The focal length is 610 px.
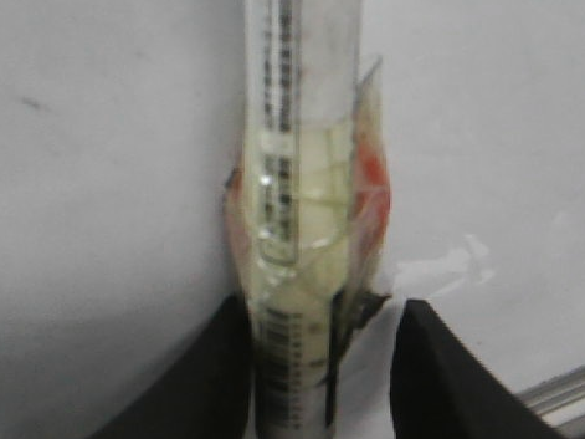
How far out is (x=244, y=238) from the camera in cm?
9.4

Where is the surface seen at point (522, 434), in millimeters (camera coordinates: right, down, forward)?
(27, 25, 75)

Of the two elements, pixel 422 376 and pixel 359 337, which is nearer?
pixel 422 376

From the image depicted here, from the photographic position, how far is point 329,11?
7.2 centimetres

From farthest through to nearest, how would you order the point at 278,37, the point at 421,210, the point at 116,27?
the point at 421,210, the point at 116,27, the point at 278,37

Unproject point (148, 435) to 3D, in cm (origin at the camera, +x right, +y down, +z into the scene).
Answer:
(-1.6, 2.4, 7.3)

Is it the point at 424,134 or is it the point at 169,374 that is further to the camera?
the point at 424,134

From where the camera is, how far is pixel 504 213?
127 millimetres

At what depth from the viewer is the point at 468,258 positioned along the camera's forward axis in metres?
0.130

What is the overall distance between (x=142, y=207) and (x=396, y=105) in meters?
0.049

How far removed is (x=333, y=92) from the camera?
77mm

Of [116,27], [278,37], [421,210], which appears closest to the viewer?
[278,37]

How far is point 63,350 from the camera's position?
119mm

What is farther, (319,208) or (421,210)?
(421,210)

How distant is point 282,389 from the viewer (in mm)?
101

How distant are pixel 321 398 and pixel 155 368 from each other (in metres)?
0.038

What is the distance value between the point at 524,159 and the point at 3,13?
96mm

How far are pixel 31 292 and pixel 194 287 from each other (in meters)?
0.028

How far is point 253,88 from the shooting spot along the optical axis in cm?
8.0

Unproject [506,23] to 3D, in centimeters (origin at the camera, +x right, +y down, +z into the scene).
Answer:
(3.9, -3.5, 10.7)

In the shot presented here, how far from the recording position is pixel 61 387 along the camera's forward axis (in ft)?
0.402

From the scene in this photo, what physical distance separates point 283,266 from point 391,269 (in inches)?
1.71
